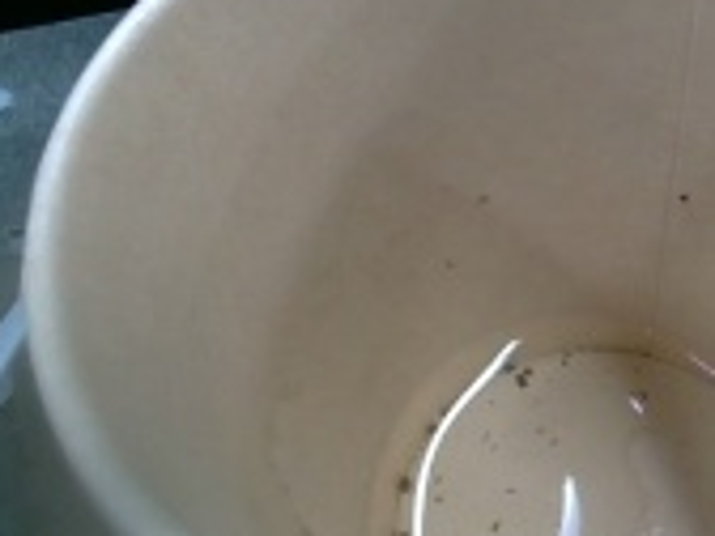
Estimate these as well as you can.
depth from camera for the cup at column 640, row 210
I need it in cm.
15.4

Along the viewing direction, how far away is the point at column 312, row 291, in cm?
13.0

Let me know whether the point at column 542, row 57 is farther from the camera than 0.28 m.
No.

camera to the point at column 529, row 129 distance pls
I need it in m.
0.141

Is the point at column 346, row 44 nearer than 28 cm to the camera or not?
Yes.

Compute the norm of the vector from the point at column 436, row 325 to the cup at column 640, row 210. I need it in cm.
4.1

